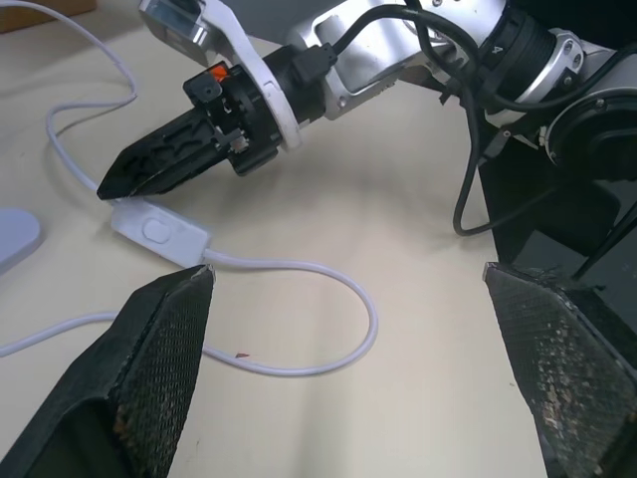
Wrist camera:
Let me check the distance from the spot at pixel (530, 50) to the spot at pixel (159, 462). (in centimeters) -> 28.6cm.
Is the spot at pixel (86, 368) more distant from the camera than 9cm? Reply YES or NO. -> NO.
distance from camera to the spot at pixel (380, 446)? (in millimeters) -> 200mm.
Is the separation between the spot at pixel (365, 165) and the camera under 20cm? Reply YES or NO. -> NO.
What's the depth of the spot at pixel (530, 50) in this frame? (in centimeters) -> 24.3cm.
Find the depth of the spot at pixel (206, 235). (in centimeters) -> 23.9cm.
